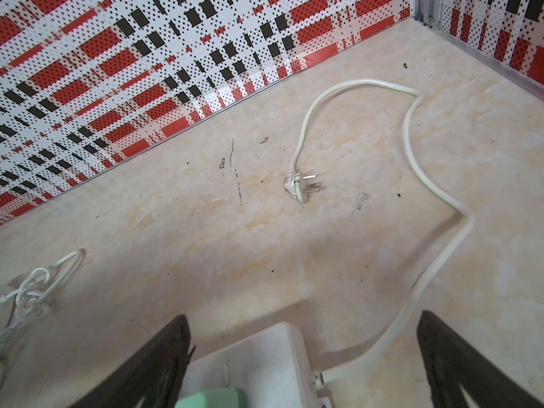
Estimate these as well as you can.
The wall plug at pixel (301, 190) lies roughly 168 millimetres from the fingertips.
